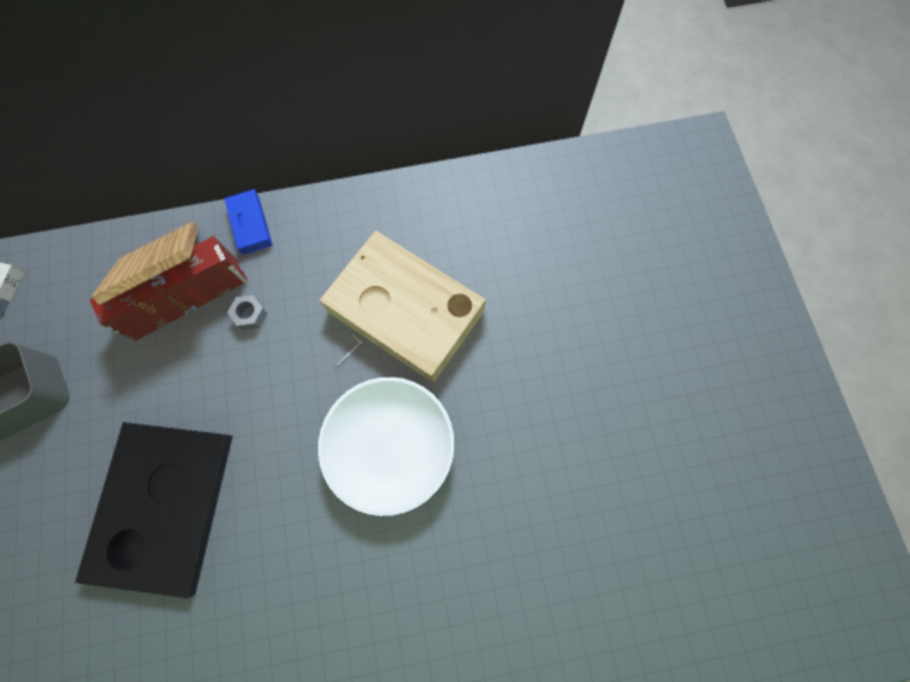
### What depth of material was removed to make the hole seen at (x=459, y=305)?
3 centimeters

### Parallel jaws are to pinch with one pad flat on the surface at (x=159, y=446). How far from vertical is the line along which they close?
0 deg

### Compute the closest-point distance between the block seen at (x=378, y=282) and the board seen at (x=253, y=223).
10 centimeters

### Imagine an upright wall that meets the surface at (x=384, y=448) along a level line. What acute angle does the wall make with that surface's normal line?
0 deg

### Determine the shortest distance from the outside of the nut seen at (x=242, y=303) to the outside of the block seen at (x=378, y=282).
7 centimeters

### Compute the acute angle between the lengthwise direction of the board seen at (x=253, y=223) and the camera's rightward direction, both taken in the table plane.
70 deg

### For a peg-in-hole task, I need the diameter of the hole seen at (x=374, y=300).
3 centimeters

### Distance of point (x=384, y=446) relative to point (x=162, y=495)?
22 centimeters

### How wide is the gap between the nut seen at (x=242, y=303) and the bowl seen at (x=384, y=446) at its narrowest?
13 centimeters

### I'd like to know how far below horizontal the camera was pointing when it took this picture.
74 deg

